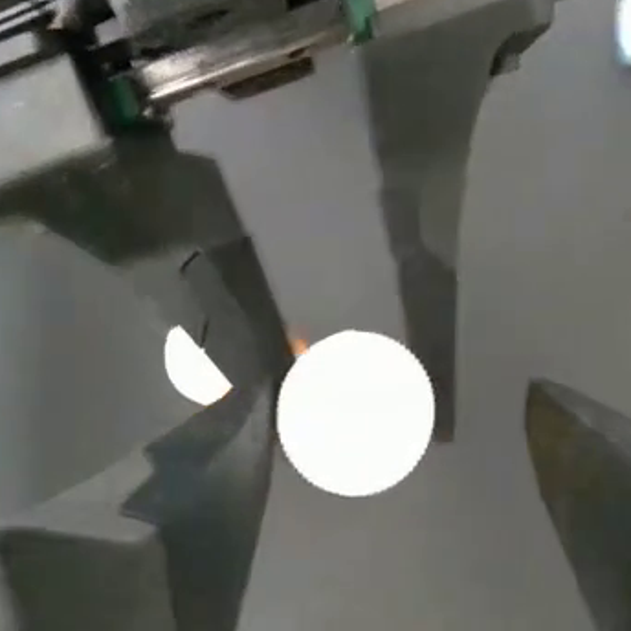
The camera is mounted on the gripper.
1. What's the lateral misalignment of the cap relative to the jaws? (in inches)
left 0.3
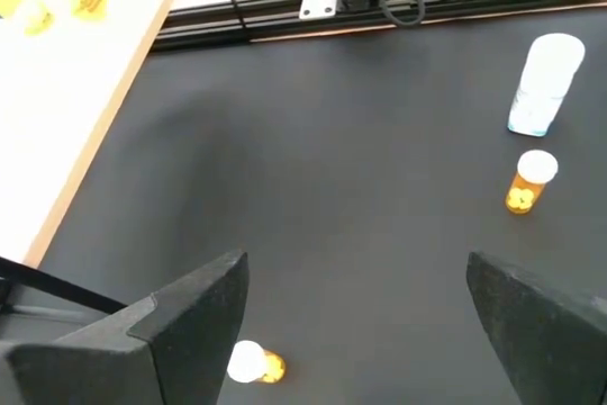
2. What's the lateral misalignment of the white bottle located at (545,84) relative to the jaws? (in inches)
right 7.0
